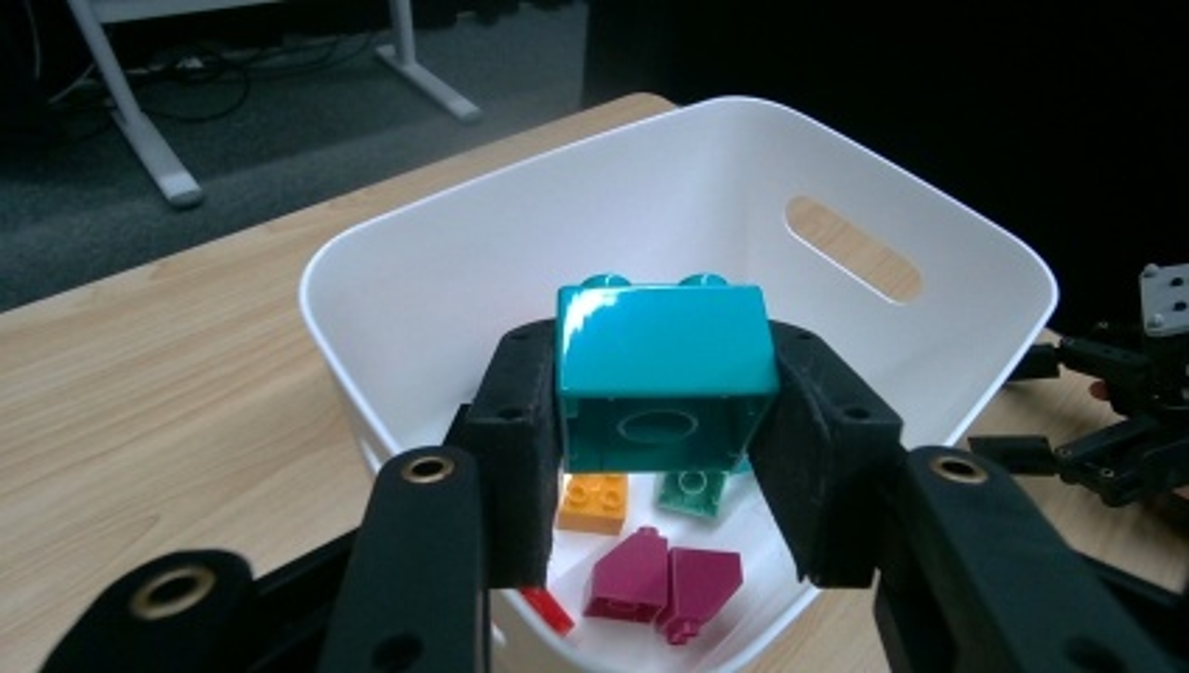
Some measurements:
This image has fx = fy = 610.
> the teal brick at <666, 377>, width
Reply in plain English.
The real-world width of the teal brick at <666, 377> is close to 0.032 m.
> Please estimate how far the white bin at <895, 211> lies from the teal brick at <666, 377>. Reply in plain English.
The distance separating the white bin at <895, 211> and the teal brick at <666, 377> is roughly 0.253 m.
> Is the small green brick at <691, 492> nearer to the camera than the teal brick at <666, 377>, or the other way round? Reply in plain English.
Of the small green brick at <691, 492> and the teal brick at <666, 377>, the one nearer the lens is the teal brick.
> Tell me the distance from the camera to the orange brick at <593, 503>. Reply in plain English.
The camera is separated from the orange brick at <593, 503> by 0.287 m.
